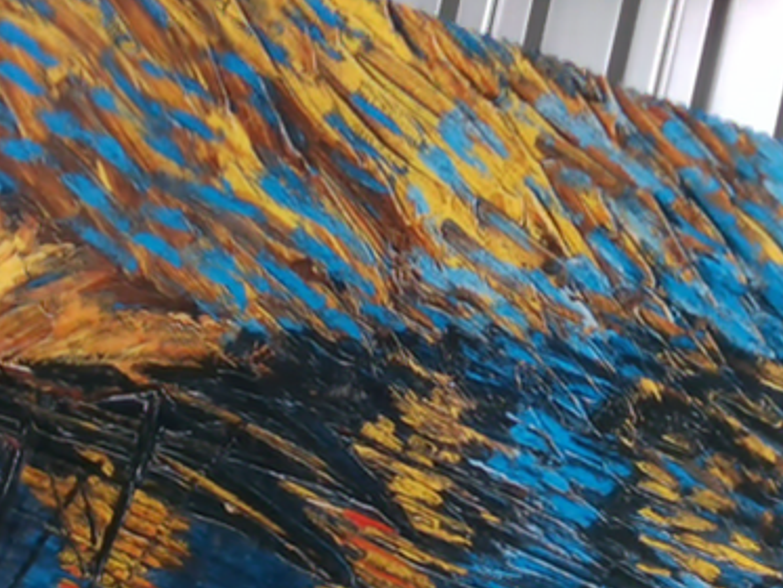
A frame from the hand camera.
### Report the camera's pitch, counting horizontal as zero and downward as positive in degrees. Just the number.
84

